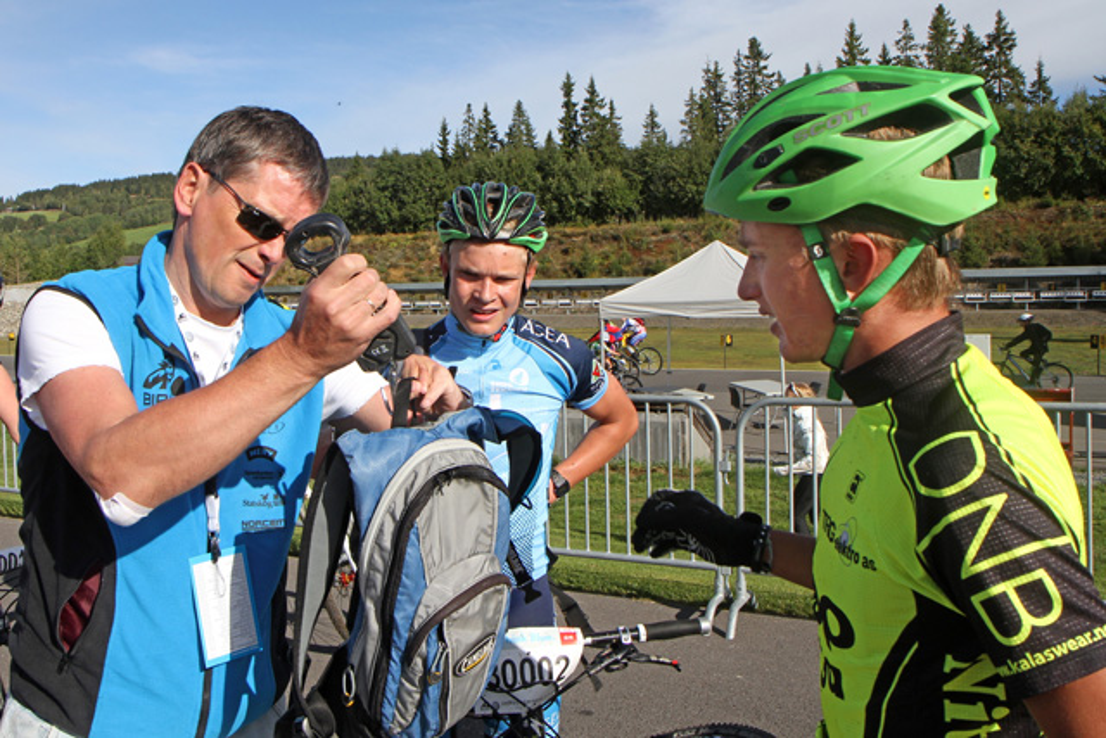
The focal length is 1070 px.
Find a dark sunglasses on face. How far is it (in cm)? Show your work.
Position in the image: (251, 215)
Opposite edges: (201, 168), (277, 237)
Apparent size = √((277 - 201)² + (237 - 168)²) = 103 px
Real size ≈ 10.4 cm
Depth = focal length × real size / apparent size = 1070 × 10.4 / 103 = 108.0 cm
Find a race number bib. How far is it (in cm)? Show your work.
Position in the image: (531, 669)
Opposite edges: (477, 714), (578, 628)
Apparent size = √((578 - 477)² + (714 - 628)²) = 133 px
Real size ≈ 17.3 cm
Depth = focal length × real size / apparent size = 1070 × 17.3 / 133 = 139.2 cm
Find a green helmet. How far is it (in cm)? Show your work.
Position in the image: (861, 168)
Opposite edges: (709, 209), (996, 123)
Apparent size = √((996 - 709)² + (209 - 123)²) = 300 px
Real size ≈ 26.5 cm
Depth = focal length × real size / apparent size = 1070 × 26.5 / 300 = 94.5 cm
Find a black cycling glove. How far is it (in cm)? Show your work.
Position in the image: (702, 531)
Opposite edges: (638, 515), (769, 548)
Apparent size = √((769 - 638)² + (548 - 515)²) = 135 px
Real size ≈ 15.8 cm
Depth = focal length × real size / apparent size = 1070 × 15.8 / 135 = 125.2 cm
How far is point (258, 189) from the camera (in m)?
1.074
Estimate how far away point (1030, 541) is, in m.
0.781
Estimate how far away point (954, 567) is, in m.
0.797
